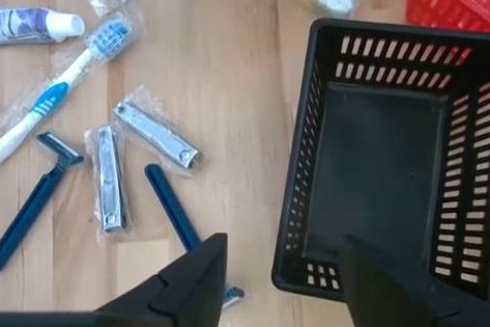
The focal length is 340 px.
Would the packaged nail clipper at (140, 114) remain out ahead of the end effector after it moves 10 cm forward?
Yes.
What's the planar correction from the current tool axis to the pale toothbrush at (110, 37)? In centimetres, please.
12.4 cm to the left / 7.4 cm up.
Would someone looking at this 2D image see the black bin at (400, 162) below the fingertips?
No.
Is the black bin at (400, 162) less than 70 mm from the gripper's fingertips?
No.
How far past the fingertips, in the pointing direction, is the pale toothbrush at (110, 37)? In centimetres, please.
18.2 cm.
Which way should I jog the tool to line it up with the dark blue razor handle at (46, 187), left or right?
Left.
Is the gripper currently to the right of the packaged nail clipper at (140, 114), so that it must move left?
Yes.
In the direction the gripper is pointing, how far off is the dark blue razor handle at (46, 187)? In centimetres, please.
14.0 cm.
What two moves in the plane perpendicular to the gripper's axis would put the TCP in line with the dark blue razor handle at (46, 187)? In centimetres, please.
17.1 cm to the left / 3.2 cm down.
